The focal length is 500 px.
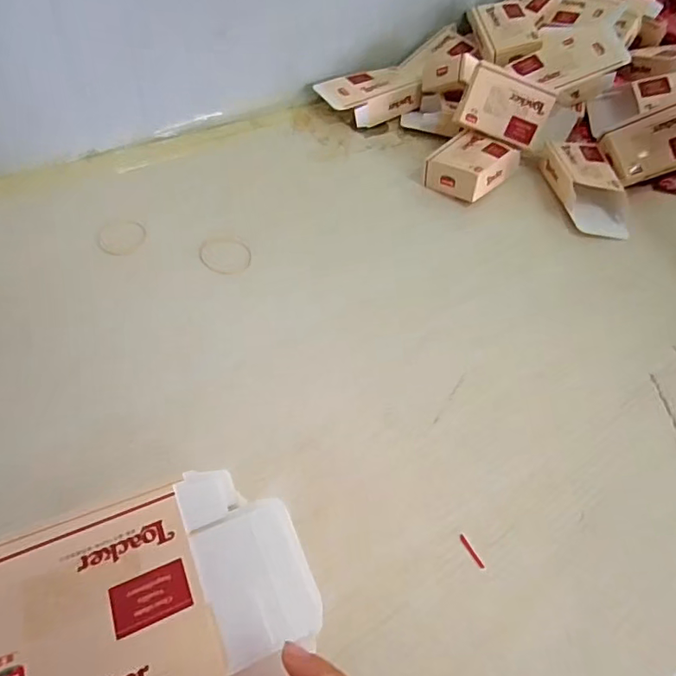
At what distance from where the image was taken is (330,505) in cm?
35.0

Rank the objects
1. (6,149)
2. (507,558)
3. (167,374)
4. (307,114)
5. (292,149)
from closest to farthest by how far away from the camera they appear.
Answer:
(507,558), (167,374), (6,149), (292,149), (307,114)

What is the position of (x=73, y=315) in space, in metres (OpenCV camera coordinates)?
(-0.232, -0.020, 0.442)

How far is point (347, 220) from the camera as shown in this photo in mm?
551

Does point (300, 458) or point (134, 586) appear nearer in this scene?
point (134, 586)

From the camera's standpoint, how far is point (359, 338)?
0.445m

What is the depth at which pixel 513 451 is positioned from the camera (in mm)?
392

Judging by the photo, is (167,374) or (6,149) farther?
(6,149)

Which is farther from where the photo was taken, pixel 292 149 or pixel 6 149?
pixel 292 149

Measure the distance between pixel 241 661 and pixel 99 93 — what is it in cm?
56.9

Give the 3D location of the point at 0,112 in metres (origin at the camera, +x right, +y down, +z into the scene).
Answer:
(-0.337, -0.225, 0.504)

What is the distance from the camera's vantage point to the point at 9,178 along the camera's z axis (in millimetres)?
532

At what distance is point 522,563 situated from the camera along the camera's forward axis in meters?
0.338

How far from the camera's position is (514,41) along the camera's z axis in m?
0.668

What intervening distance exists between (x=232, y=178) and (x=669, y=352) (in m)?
0.476

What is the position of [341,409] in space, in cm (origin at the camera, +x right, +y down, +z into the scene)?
(0.3, 5.6, 39.7)

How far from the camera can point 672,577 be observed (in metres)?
0.341

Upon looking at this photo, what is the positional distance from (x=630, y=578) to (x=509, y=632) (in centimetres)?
9.7

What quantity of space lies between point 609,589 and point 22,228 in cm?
60.0

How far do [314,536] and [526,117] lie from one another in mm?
538

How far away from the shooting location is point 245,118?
66.0 centimetres

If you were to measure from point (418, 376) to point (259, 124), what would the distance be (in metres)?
0.433

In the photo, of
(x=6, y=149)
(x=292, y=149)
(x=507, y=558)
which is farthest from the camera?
(x=292, y=149)
